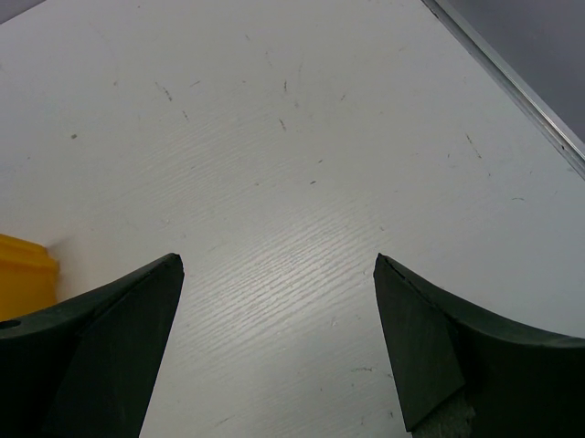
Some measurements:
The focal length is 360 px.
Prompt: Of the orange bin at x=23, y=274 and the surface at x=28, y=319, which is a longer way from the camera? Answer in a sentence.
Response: The orange bin at x=23, y=274 is deeper.

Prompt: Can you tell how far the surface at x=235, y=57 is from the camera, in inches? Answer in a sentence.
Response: I'd say 14.9 inches.

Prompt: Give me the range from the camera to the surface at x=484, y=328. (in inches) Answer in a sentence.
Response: Its depth is about 3.0 inches.

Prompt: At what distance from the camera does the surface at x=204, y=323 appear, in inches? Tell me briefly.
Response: Close to 11.9 inches.

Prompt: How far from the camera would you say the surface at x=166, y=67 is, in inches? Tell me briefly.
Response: Somewhere near 15.4 inches.

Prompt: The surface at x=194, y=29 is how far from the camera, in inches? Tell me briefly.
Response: Approximately 15.8 inches.

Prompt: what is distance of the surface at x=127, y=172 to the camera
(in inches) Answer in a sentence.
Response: It's about 14.2 inches away.

